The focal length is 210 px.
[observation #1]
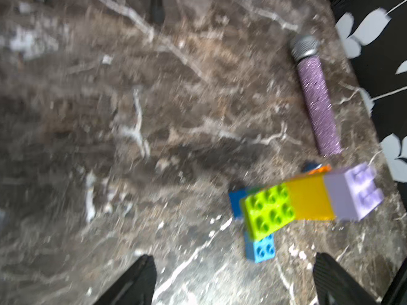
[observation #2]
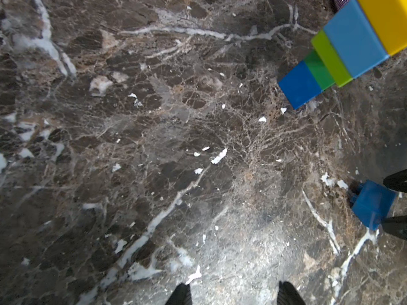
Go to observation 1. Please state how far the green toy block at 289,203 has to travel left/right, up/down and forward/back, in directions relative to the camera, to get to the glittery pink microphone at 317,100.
11.3 cm right, 12.8 cm up, 21.2 cm forward
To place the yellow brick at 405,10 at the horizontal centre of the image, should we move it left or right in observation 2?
left
